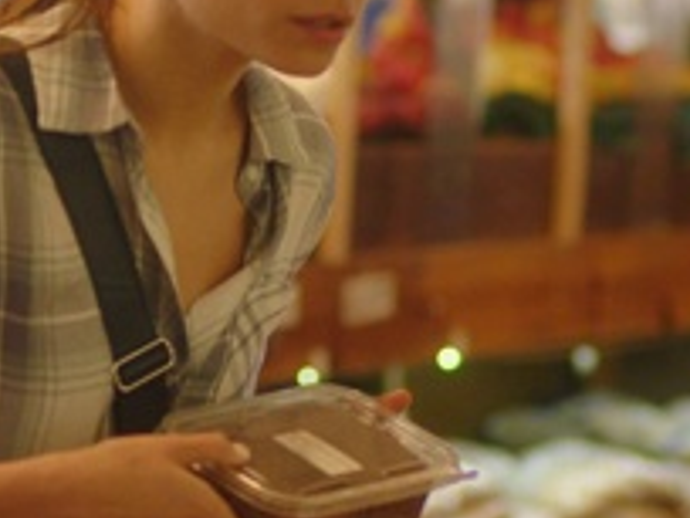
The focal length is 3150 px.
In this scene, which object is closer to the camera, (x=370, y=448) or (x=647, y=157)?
(x=370, y=448)

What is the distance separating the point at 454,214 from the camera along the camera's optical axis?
611cm

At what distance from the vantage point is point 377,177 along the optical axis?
588 cm

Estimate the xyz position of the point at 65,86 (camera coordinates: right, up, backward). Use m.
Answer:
(-0.23, 0.14, -2.59)

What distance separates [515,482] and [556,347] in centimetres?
35

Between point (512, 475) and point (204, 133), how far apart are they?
3688 mm

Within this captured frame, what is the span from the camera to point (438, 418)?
6.66m

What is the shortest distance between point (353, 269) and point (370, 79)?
377 millimetres

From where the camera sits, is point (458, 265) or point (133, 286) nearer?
point (133, 286)

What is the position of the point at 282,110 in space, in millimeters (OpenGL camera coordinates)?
(-57, 134, -2840)

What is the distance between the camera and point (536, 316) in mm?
6367

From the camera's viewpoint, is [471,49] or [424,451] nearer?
[424,451]

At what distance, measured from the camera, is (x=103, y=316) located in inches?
102

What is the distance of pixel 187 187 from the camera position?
8.96 feet

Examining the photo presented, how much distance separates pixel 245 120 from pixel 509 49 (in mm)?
3474

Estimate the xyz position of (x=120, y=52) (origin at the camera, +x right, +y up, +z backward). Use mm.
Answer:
(-192, 176, -2679)

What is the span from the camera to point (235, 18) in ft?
8.40

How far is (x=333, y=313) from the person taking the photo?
18.7 feet

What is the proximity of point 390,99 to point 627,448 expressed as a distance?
49.1 inches

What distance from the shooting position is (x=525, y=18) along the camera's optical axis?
638 cm

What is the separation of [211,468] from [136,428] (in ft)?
0.61
